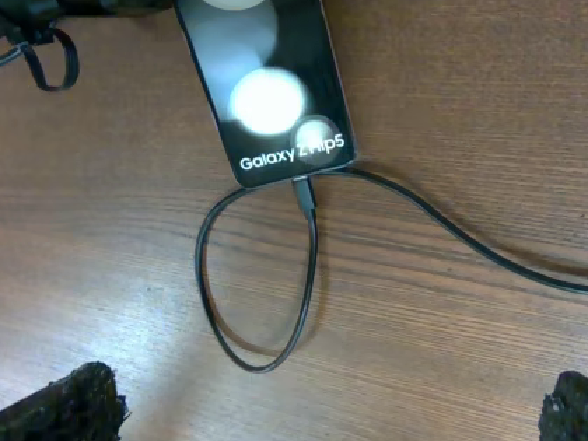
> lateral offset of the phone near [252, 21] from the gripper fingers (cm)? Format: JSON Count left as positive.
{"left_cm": 4.5}
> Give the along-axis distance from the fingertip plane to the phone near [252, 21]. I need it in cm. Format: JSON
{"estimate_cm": 18.6}
